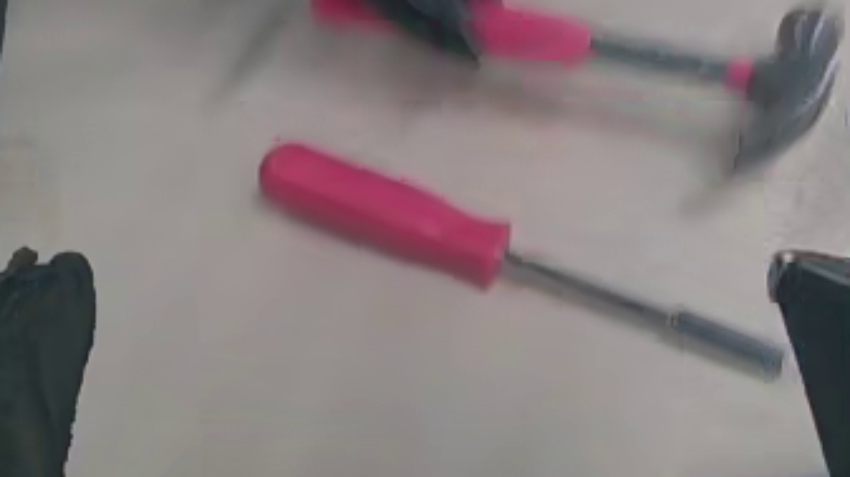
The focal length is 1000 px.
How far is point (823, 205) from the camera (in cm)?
31.7
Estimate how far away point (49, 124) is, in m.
0.377
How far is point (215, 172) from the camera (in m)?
0.351
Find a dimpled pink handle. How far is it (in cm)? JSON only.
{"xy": [392, 215], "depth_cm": 31.0}
